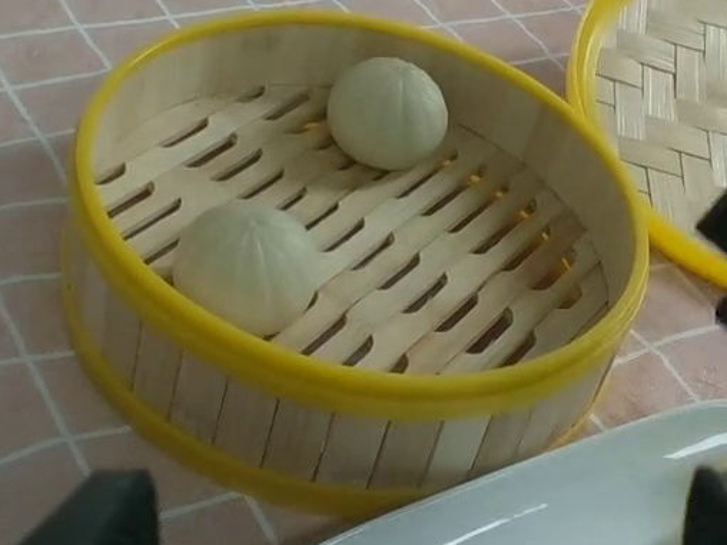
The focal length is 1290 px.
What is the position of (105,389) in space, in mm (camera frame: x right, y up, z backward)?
(-89, -40, -447)

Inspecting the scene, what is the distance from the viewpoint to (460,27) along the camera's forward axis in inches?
26.70

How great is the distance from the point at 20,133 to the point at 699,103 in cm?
32.5

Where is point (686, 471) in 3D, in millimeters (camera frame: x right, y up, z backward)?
(118, -72, -474)

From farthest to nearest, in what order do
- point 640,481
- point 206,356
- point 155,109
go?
point 155,109
point 640,481
point 206,356

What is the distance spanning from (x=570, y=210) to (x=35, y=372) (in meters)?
0.226

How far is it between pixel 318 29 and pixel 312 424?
0.210 m

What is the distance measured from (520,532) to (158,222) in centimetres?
17.2

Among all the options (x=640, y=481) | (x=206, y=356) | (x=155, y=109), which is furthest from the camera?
(x=155, y=109)

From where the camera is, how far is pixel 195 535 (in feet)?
1.377

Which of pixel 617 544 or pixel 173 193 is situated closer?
pixel 617 544

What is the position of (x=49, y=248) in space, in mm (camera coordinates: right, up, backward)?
(-120, 9, -497)

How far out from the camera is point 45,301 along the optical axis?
0.476m

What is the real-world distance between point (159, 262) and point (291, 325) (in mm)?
53

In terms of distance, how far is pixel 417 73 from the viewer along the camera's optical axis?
558 millimetres

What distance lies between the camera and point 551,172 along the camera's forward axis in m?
0.549

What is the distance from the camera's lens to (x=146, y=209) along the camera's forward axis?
48.2 cm

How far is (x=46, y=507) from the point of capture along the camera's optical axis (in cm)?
41.6

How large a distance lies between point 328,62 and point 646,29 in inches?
7.05

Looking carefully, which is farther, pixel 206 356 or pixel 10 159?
pixel 10 159

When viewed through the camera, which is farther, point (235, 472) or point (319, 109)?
point (319, 109)

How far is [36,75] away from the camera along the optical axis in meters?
0.569

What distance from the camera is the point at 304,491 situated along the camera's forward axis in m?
0.431
